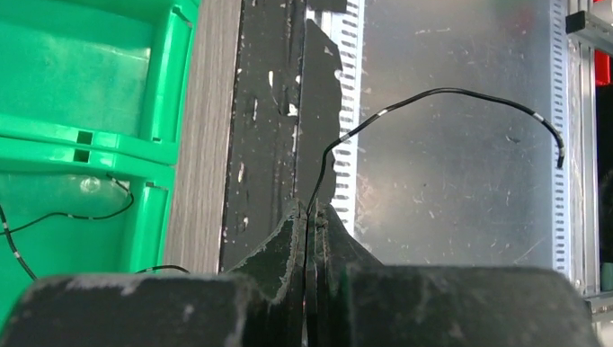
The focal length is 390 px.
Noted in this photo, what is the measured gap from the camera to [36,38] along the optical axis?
26.8 cm

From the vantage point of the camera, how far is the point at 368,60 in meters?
0.398

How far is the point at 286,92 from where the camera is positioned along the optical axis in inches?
13.99

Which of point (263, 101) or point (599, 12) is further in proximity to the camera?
point (599, 12)

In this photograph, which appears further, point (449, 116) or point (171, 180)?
point (449, 116)

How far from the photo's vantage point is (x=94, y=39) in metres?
0.284

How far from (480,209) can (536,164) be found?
0.132 meters

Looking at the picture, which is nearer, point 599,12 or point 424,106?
point 424,106

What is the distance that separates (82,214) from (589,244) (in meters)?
0.661

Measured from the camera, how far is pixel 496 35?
19.54 inches

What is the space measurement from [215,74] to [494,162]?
358mm

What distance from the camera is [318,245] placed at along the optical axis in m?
0.097

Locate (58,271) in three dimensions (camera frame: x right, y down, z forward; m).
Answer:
(-0.168, 0.066, 0.270)

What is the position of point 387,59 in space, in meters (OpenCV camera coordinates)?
(0.088, -0.122, 0.410)

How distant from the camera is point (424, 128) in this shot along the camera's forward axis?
429 millimetres

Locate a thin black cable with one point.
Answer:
(443,90)

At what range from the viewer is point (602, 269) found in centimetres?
61.7

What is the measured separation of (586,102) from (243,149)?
0.563m
